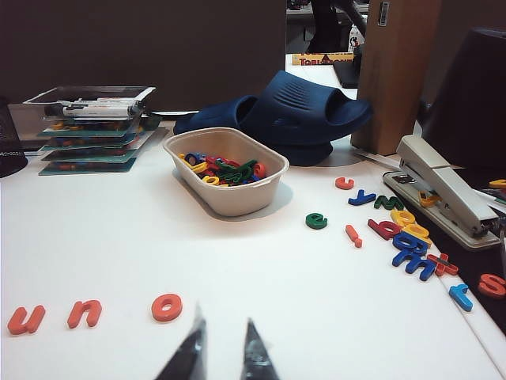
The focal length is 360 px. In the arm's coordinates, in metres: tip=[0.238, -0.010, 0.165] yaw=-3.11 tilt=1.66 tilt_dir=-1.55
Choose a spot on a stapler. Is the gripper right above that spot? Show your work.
Stapler: at (447, 188)
Spot straight below the gripper: below the image
Error right in the image ≈ 0.199 m
Error up in the image ≈ 0.272 m
Image right, in the arm's axes = (cos(yaw), sin(yaw)) = (cos(-3.11), sin(-3.11)) = (-1.000, -0.032)
Image up, in the arm's axes = (-sin(yaw), cos(yaw)) = (0.032, -1.000)
Move = error right × image right + error up × image up = 0.199 × (-1.000, -0.032) + 0.272 × (0.032, -1.000) = (-0.190, -0.278) m
Goal = tip + move = (0.238, -0.010) + (-0.190, -0.278) = (0.048, -0.288) m
Distance to move = √((-0.190)² + (-0.278)²) = 0.337 m
Lined up (within 0.02 m)? 0.337 ≥ 0.02, so no
